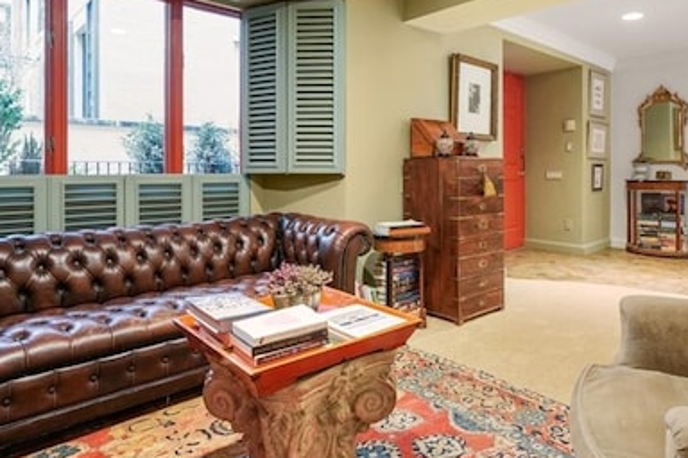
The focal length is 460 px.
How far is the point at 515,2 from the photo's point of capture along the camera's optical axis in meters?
2.95

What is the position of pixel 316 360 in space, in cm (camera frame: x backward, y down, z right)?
(-142, 37, -7)

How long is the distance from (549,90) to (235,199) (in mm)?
4382

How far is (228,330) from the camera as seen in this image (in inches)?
60.9

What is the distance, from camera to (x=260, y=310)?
1.68 meters

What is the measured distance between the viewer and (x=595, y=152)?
558cm

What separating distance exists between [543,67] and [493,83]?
165 centimetres

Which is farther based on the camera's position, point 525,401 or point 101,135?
point 101,135

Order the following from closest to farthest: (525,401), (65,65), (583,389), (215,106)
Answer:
(583,389) < (525,401) < (65,65) < (215,106)

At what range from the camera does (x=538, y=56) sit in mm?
4880

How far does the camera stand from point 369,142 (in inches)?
136

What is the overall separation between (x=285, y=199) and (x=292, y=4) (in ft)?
4.75

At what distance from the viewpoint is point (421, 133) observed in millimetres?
3628

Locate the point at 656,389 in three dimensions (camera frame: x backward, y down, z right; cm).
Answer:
(-127, 45, 90)

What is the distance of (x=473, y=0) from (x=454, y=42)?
97cm

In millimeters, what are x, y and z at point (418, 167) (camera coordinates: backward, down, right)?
(-3509, -495, 600)

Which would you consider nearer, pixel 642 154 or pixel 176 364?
pixel 176 364

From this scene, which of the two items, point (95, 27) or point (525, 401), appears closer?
point (525, 401)

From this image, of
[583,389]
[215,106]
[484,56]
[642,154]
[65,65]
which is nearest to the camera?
[583,389]

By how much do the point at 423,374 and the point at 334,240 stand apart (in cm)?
91

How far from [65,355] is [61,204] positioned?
3.91 ft

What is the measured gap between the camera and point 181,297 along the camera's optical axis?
2576mm

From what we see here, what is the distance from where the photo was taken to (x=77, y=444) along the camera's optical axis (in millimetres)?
2100
